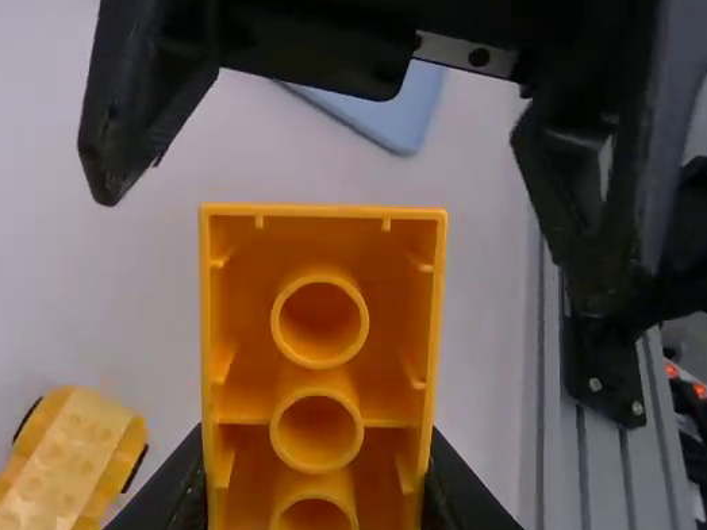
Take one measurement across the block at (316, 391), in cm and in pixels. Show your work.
True size ≈ 3.4 cm
Edges: (203, 391), (434, 391)
Size in the image = 434 - 203 = 231 px
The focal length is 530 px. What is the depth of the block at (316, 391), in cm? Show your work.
Distance = focal length · true size / size in the image = 530 · 3.4 / 231 = 7.8 cm
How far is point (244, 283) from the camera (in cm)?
8.4
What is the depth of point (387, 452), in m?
0.086
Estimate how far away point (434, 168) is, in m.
0.559
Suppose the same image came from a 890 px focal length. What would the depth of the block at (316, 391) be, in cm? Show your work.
Distance = focal length · true size / size in the image = 890 · 3.4 / 231 = 13.1 cm
